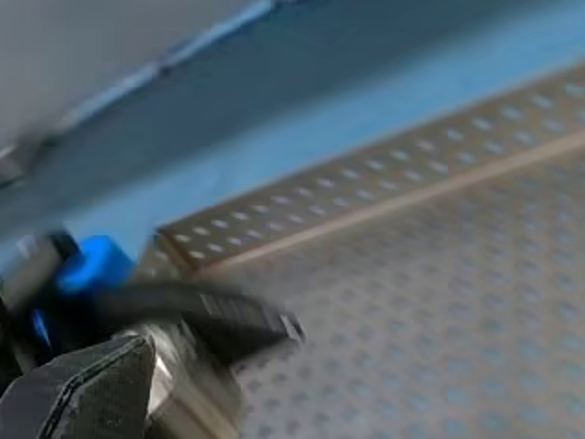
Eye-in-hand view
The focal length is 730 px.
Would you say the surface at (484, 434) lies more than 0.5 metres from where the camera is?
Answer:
no
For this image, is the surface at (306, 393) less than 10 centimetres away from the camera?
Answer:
no
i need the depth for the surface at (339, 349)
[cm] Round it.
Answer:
32 centimetres
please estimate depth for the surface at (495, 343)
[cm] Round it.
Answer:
27 centimetres
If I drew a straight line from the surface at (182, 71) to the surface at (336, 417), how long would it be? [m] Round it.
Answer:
0.53 metres
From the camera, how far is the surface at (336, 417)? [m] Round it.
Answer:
0.29 metres
